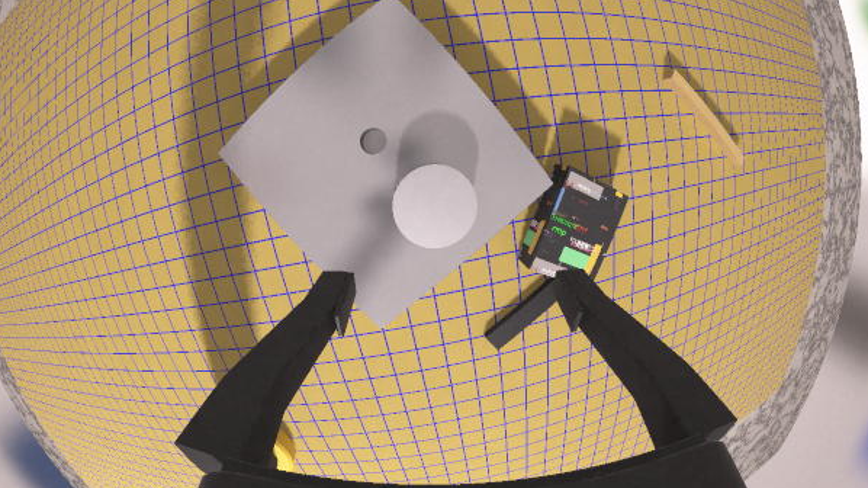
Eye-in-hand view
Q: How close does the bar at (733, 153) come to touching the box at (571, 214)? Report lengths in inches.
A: 5 inches
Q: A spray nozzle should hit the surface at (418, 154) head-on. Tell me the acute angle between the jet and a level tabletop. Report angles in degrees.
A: 90 deg
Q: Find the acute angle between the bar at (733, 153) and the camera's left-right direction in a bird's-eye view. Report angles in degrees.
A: 30 deg
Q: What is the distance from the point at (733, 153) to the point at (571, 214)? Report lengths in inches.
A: 9 inches
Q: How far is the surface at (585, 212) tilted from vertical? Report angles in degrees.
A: 90 deg
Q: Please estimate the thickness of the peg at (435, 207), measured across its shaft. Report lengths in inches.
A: 2 inches
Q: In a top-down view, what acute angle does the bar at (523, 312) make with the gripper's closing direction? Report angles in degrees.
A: 41 deg
